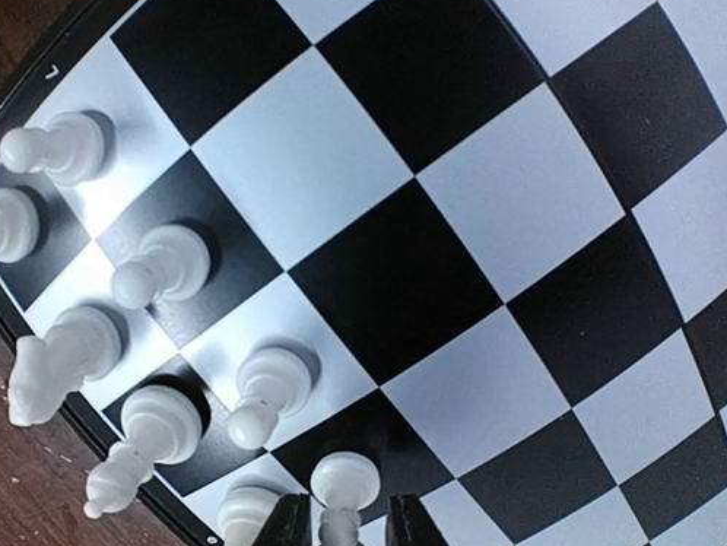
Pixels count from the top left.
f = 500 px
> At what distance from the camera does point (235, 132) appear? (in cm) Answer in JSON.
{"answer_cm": 9}
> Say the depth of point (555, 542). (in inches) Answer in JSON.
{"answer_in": 5}
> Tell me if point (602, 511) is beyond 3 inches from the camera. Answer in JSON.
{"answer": true}
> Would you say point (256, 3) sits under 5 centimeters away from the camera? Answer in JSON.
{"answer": false}
